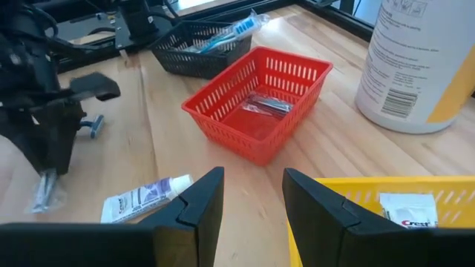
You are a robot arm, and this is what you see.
- Give the lateral move that would center the gripper on the yellow bin at [450, 188]. I need it in centimeters. A rough figure will do. Tell me briefly.
- Maybe 14cm to the right.
- Tell me whether the tall white can at [416, 88] or the red bin at [272, 73] is closer to the end effector's fingertips. Tell me briefly.
- The tall white can is nearer.
- How far ahead along the tool axis is the yellow bin at [450, 188] from the TCP? I need it in centimeters. A rough figure will do. Tell me briefly.
- Roughly 5cm ahead of the tips.
